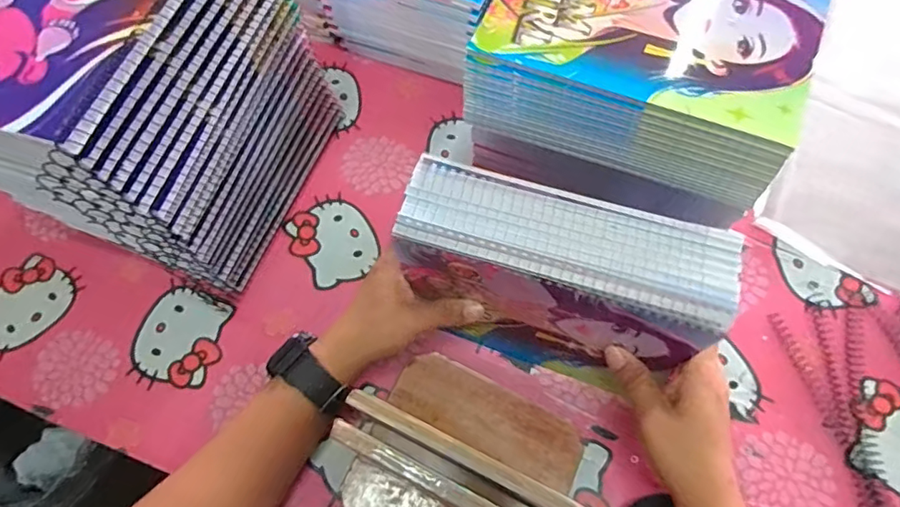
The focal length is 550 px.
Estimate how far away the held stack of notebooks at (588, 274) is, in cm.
37.8
